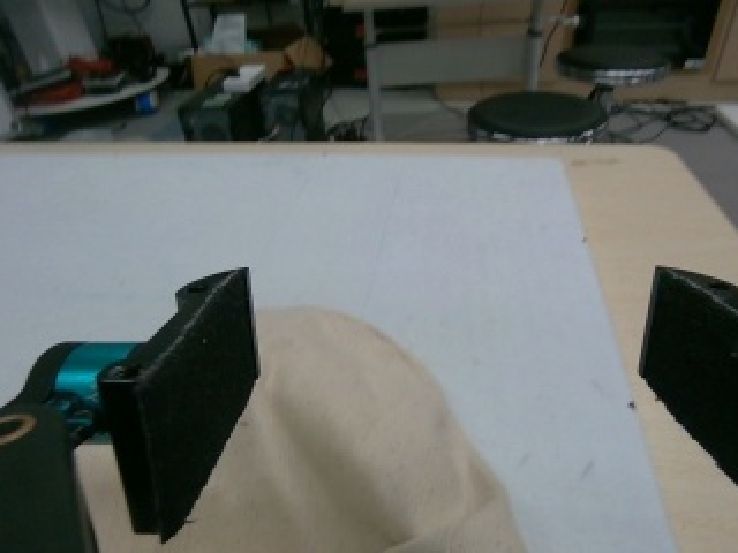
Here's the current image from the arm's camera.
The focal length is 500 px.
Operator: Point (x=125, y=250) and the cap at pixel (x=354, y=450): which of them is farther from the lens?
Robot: Point (x=125, y=250)
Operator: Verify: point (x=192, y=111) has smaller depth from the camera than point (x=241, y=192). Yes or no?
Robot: No
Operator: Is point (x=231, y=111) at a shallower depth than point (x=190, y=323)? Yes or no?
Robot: No
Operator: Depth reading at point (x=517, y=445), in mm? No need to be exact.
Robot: 190 mm
